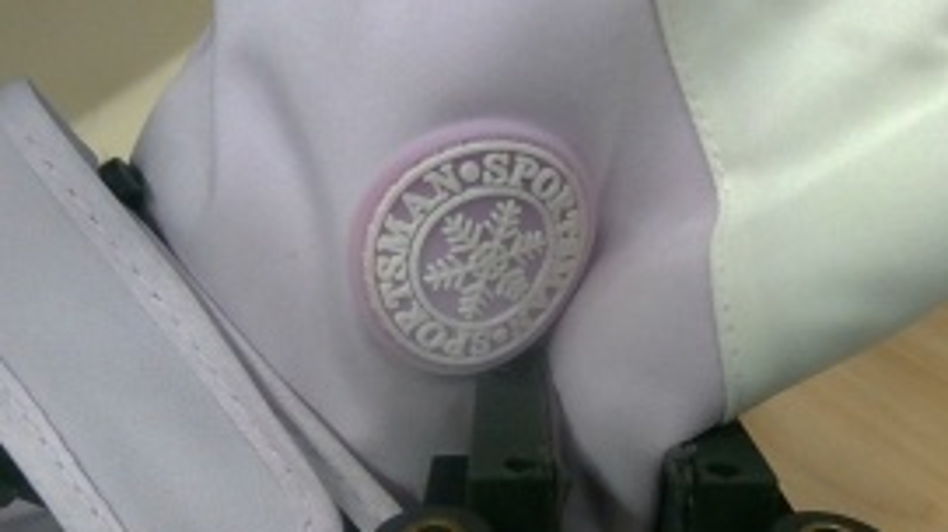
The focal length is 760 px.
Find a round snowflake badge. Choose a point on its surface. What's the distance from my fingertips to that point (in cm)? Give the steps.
Where the fingertips would meet: at (573, 428), depth ~ 11.2 cm
Round snowflake badge: at (474, 257), depth ~ 7.7 cm
Forward = object depth - fingertip depth = 7.7 - 11.2 = -3.5 cm
Right of the fingertips ~ -1.3 cm
Down from the fingertips ~ -1.9 cm
Straight-line distance = sqrt(forward**2 + right**2 + down**2) = sqrt((-3.5)**2 + (-1.3)**2 + (-1.9)**2) = 4.2 cm
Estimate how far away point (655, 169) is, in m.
0.076
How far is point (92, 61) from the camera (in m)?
0.353
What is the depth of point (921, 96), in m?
0.072
